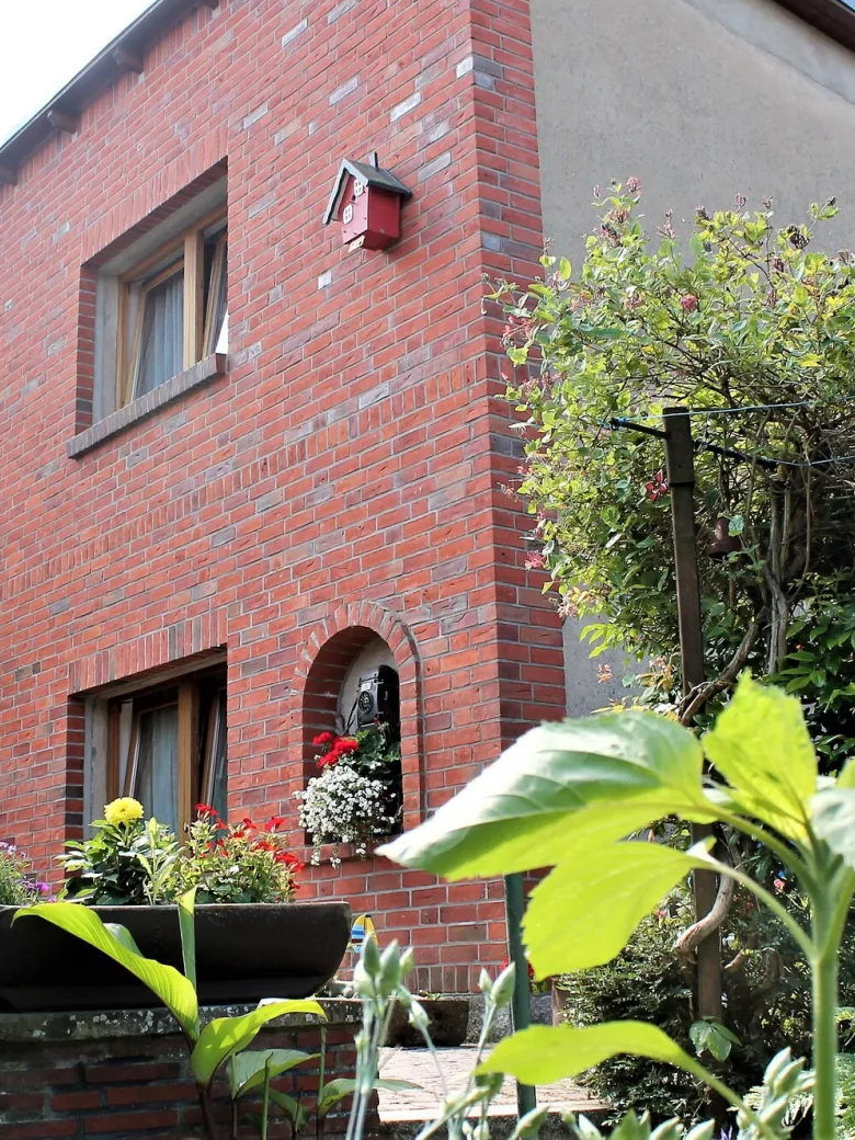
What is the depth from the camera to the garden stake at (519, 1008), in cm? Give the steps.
Opposite edges: (513, 873), (528, 1112)
True size across the line of sight ≈ 19.5 cm
Size in the image = √((528 − 513)² + (1112 − 873)²) = 239 px
Focal length ≈ 1500 px
Depth = focal length × true size / size in the image = 1500 × 19.5 / 239 = 122.4 cm
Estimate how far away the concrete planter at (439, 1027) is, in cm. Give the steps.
Opposite edges: (390, 1021), (469, 1020)
True size across the line of sight ≈ 29.1 cm
Size in the image = √((469 − 390)² + (1021 − 1020)²) = 79 px
Depth = focal length × true size / size in the image = 1500 × 29.1 / 79 = 552.5 cm
